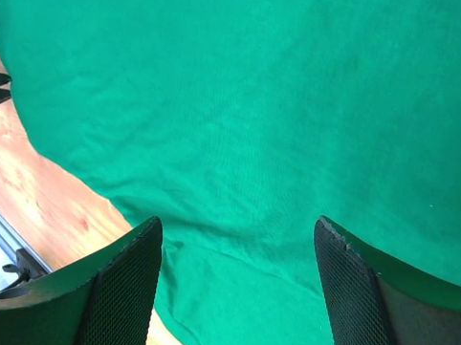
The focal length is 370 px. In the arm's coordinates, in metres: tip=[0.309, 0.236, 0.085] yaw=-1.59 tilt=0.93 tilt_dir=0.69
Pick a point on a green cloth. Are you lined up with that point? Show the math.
Green cloth: pixel (284, 95)
Going straight down, the gripper lands at: (325, 196)
Error right in the image ≈ -0.026 m
Error up in the image ≈ 0.054 m
Image right, in the arm's axes = (cos(yaw), sin(yaw)) = (cos(-1.59), sin(-1.59)) = (-0.019, -1.000)
Image up, in the arm's axes = (-sin(yaw), cos(yaw)) = (1.000, -0.019)
Move = error right × image right + error up × image up = -0.026 × (-0.019, -1.000) + 0.054 × (1.000, -0.019) = (0.054, 0.025) m
New position = tip + move = (0.309, 0.236) + (0.054, 0.025) = (0.363, 0.261) m
Distance to move = √(0.054² + 0.025²) = 0.060 m
Lined up (within 0.02 m)? 0.060 ≥ 0.02, so no
